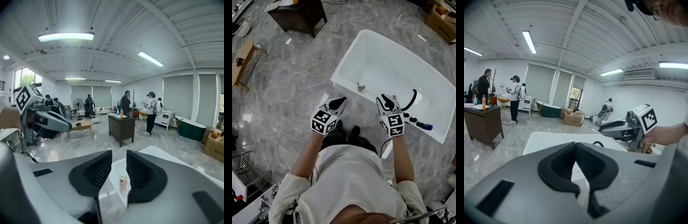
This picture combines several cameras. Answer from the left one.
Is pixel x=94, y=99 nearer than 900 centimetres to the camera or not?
yes

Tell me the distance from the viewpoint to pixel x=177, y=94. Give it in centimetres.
249.2 centimetres

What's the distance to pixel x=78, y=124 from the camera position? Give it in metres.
2.152 metres

